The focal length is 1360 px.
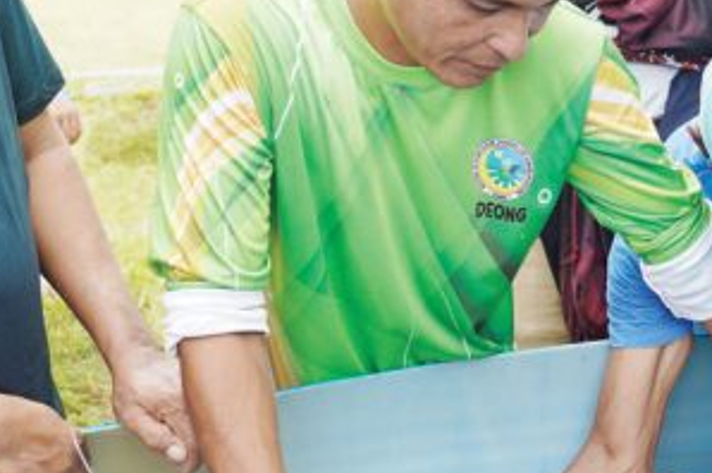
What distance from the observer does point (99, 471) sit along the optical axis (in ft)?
7.85

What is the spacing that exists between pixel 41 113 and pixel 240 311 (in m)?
0.76

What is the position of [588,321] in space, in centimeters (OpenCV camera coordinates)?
(58, 21, 337)

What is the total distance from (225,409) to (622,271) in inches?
34.4

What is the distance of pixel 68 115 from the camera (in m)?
3.11

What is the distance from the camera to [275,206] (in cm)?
237

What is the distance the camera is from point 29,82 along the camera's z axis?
8.63ft

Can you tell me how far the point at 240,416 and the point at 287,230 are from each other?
1.26 feet

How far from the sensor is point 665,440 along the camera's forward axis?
2685mm

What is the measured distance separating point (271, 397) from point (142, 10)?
6.96m

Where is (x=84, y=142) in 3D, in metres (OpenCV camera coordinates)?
(-1.28, -0.45, 6.66)

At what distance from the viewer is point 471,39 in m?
2.15

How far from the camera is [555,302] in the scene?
12.7ft

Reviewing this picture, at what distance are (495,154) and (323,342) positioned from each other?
487 millimetres

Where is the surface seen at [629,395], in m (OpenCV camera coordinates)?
(0.51, 0.30, 2.51)

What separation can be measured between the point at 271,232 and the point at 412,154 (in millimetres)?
290

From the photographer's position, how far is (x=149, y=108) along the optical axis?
274 inches

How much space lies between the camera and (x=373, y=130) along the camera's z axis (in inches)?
91.1
